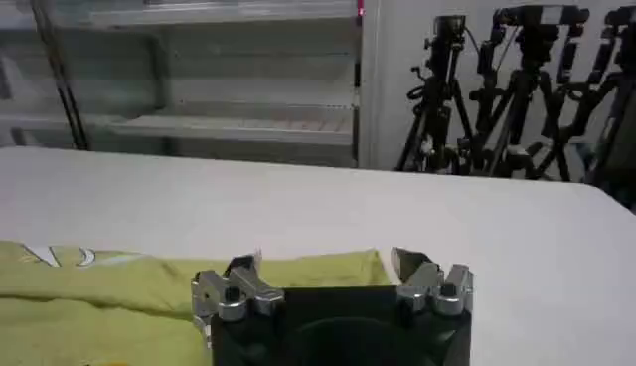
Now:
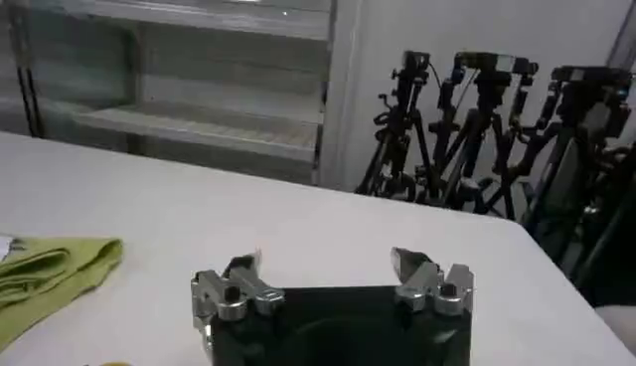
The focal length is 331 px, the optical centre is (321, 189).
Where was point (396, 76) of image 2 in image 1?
[428, 45]
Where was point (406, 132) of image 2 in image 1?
[445, 104]
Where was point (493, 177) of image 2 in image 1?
[543, 141]
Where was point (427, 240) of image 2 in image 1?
[496, 213]
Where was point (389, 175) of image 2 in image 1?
[430, 151]
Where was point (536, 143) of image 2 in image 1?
[589, 99]
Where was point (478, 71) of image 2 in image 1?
[520, 27]
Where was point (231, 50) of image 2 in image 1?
[253, 42]
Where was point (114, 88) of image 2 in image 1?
[145, 95]
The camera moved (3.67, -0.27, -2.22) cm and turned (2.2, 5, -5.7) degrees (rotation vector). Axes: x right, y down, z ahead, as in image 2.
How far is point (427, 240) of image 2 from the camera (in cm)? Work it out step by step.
Match in image 1: (496, 213)
Lens distortion: small
With the camera's turn undone = (496, 213) rotated by (-2.2, -5, 5.7) degrees = (458, 240)
Disparity in x = 458 − 427 = 31 px
Pixels from centre = 458 − 321 = 137 px
Depth = (focal length × move right − pixels from centre × move ahead) ÷ disparity = (331 × 3.67 − 137 × (-2.22)) ÷ 31 = (1214.77 − (-304.14)) ÷ 31 = 1518.91 ÷ 31 = 49.0 cm
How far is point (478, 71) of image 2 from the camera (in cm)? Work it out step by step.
Match in image 1: (520, 27)
Lens distortion: small
With the camera's turn undone = (520, 27) rotated by (-2.2, -5, 5.7) degrees = (493, 67)
Disparity in x = 493 − 478 = 15 px
Pixels from centre = 493 − 321 = 172 px
Depth = (focal length × move right − pixels from centre × move ahead) ÷ disparity = (331 × 3.67 − 172 × (-2.22)) ÷ 15 = (1214.77 − (-381.84)) ÷ 15 = 1596.61 ÷ 15 = 106.4 cm
